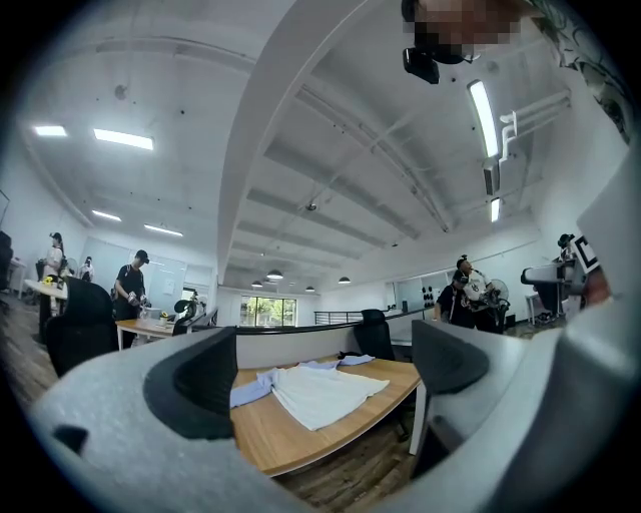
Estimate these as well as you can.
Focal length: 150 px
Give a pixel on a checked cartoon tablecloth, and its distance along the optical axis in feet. There isn't a checked cartoon tablecloth in this view.
Give an estimate of the distance between point <345, 163> and point <361, 126>. Round it. Tell me briefly. Looks like 3 feet.
Give the pixel coordinates of any shirt. <322, 393>
